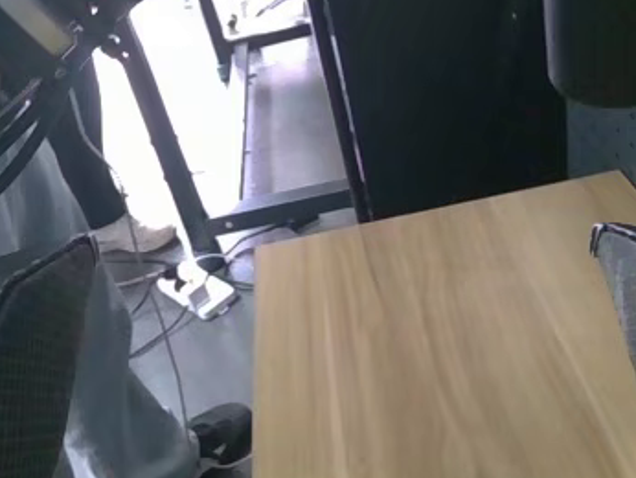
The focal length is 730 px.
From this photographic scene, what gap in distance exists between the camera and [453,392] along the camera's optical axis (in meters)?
0.432

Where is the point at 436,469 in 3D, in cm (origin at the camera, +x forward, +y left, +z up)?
(39.3, -6.2, -12.1)

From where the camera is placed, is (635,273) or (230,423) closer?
(635,273)

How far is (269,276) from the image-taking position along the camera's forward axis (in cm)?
55.4

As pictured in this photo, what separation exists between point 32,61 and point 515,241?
376 mm

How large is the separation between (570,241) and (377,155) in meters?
0.351

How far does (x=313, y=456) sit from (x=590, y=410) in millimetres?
152

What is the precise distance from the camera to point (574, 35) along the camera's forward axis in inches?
12.32

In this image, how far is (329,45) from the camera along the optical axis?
2.697ft

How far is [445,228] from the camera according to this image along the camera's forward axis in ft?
1.842

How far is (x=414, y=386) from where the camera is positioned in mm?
442

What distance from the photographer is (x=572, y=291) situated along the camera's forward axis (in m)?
0.477

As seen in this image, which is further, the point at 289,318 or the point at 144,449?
the point at 144,449

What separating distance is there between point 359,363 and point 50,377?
391 mm

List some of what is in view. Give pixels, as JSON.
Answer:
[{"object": "black stand", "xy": [421, 26]}]

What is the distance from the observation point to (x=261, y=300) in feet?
1.751

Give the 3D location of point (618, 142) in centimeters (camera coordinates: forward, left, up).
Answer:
(56.2, -23.0, 7.4)

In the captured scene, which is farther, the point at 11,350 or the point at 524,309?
the point at 524,309
